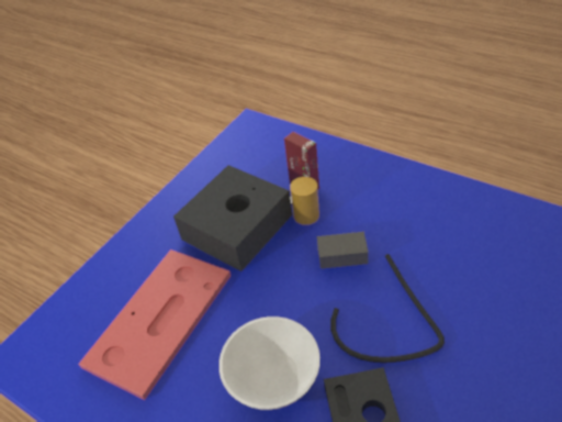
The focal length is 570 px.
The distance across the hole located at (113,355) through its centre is 2.6 centimeters.
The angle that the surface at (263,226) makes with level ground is 89°.
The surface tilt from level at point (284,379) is 0°.
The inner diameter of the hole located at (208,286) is 1.3 centimeters.
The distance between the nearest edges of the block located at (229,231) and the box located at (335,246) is 6.4 centimeters.
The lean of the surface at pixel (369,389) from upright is 90°.
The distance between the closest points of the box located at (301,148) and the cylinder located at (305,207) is 2.0 centimeters.
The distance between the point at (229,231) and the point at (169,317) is 12.9 centimeters.
